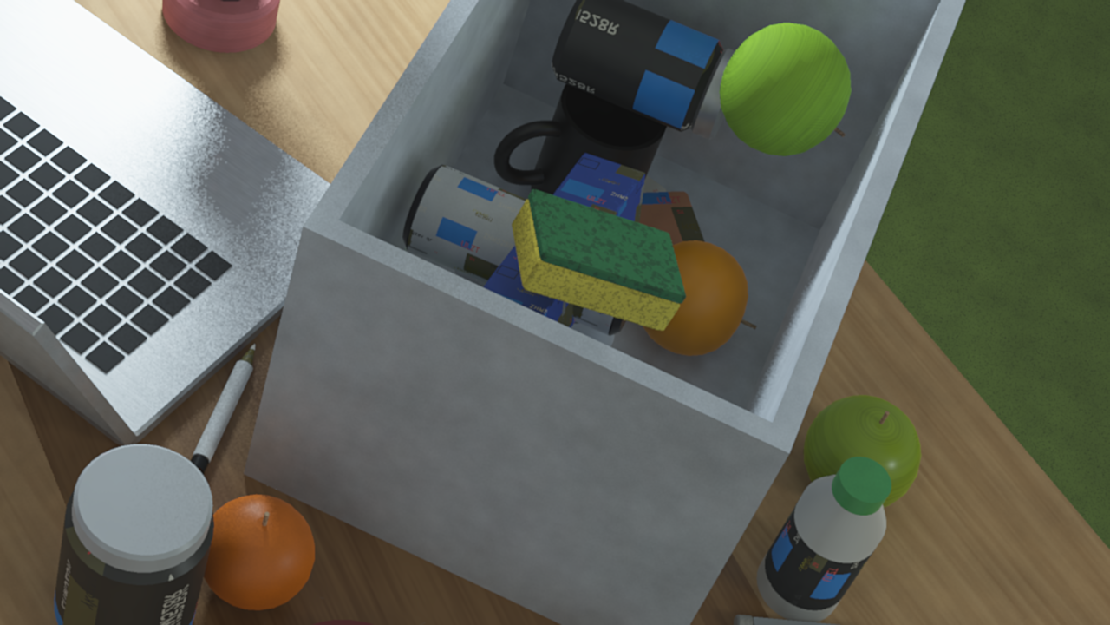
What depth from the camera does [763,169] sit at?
4.679 feet

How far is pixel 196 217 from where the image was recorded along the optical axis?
131.1cm

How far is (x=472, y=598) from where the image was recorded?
1.208 meters

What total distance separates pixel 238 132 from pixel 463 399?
0.338m

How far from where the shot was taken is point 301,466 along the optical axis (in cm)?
119.6

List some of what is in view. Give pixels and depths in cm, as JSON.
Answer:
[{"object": "pen", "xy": [223, 411], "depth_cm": 123.2}, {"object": "jar", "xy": [134, 540], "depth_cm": 105.4}]

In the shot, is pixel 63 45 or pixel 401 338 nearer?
pixel 401 338

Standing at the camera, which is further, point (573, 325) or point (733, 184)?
point (733, 184)

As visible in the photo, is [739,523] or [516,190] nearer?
[739,523]

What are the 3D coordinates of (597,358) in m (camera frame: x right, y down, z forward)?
(0.021, 0.022, 1.049)

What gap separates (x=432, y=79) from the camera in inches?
45.26

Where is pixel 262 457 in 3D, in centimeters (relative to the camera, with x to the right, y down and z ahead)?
(-16.3, 8.1, 120.4)

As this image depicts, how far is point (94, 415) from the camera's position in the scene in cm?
116.9

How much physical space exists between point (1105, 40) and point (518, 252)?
1.677 metres

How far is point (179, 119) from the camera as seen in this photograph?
1.355 meters

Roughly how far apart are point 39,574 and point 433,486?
214 mm

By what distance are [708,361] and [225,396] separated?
307mm

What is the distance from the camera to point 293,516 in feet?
3.775
